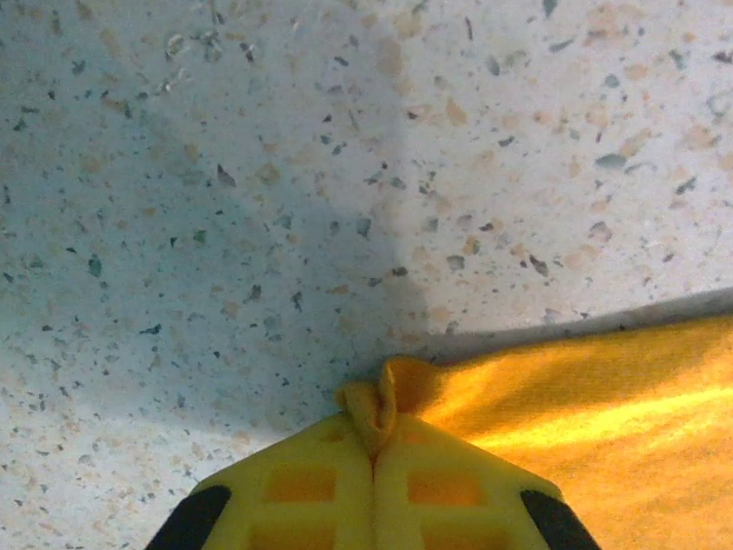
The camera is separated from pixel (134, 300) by 9.0 centimetres.
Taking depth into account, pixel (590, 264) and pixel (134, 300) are 8.5 centimetres apart.
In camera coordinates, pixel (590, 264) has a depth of 7.7 centimetres.
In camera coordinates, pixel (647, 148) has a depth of 7.0 centimetres.
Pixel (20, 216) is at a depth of 8.7 centimetres.
